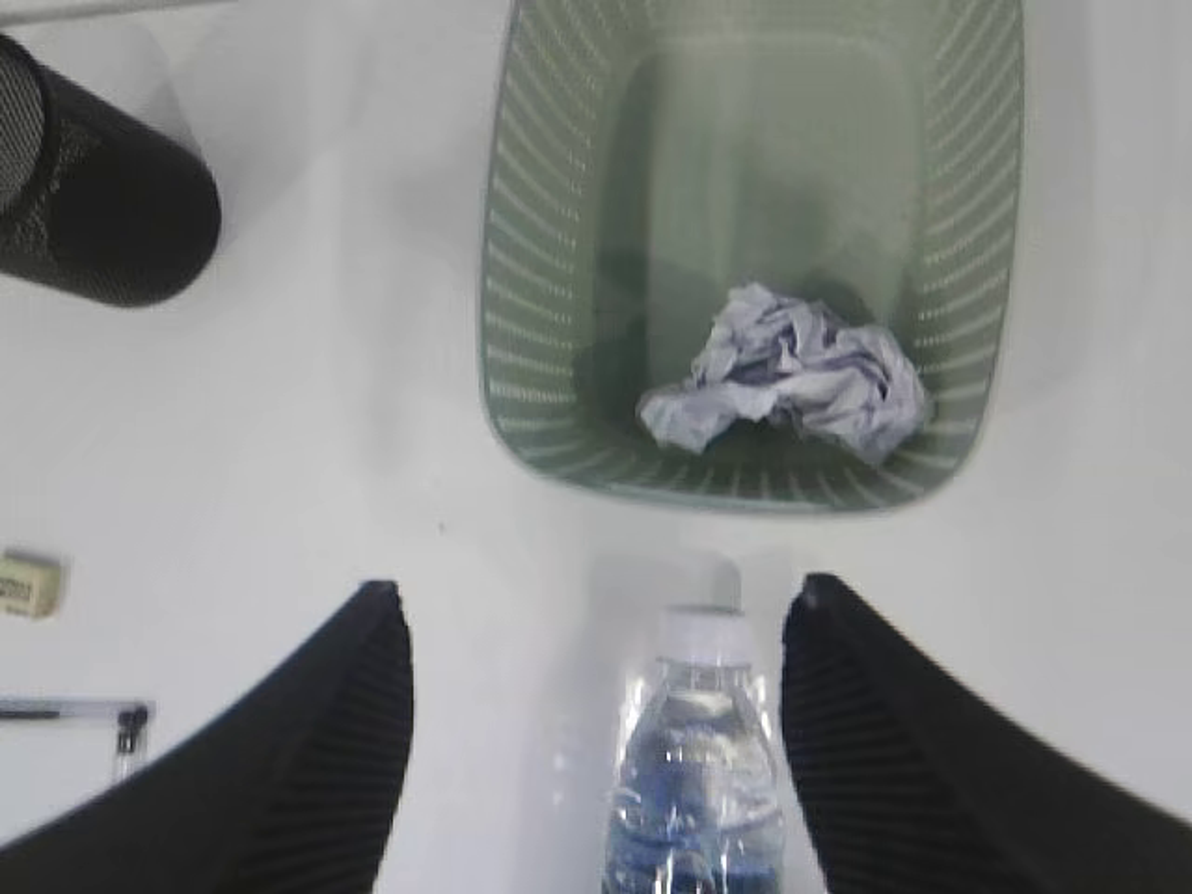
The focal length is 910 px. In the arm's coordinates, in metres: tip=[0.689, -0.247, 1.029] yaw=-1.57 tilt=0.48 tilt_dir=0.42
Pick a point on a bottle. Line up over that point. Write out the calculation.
Bottle: pixel (697, 814)
Going straight down, the gripper lands at: (690, 496)
Gap right in the image: about 0.001 m
Gap up in the image: about -0.104 m
Image right, in the arm's axes = (cos(yaw), sin(yaw)) = (cos(-1.57), sin(-1.57)) = (0.001, -1.000)
Image up, in the arm's axes = (-sin(yaw), cos(yaw)) = (1.000, 0.001)
Move = gap right * image right + gap up * image up = 0.001 * (0.001, -1.000) + (-0.104) * (1.000, 0.001) = (-0.104, -0.001) m
Goal = tip + move = (0.689, -0.247) + (-0.104, -0.001) = (0.585, -0.248) m
Distance to move = sqrt((-0.104)^2 + (-0.001)^2) = 0.104 m
Lined up already (within 0.02 m)? 0.104 >= 0.02, so no
